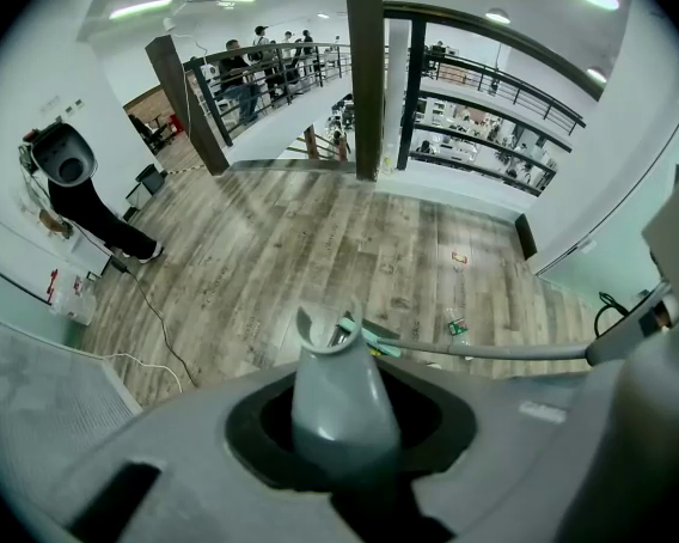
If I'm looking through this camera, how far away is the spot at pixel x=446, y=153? 490.8 cm.
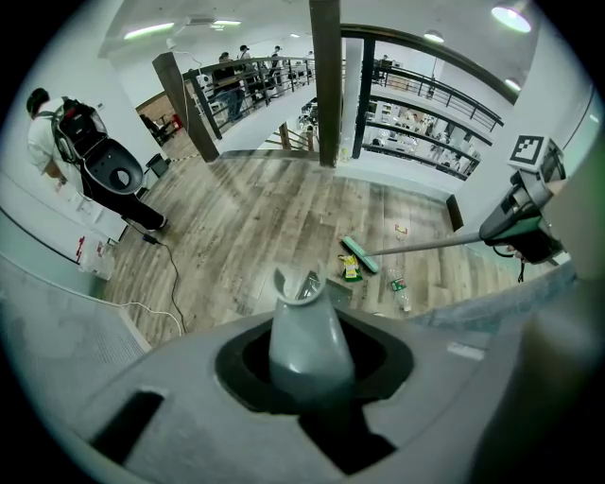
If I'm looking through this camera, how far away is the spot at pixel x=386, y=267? 71.8 cm.
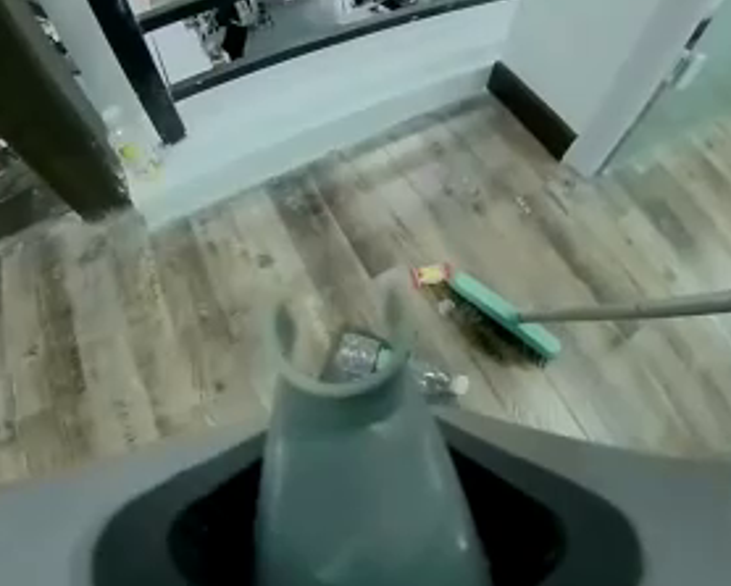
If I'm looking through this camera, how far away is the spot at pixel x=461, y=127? 95.6 cm.
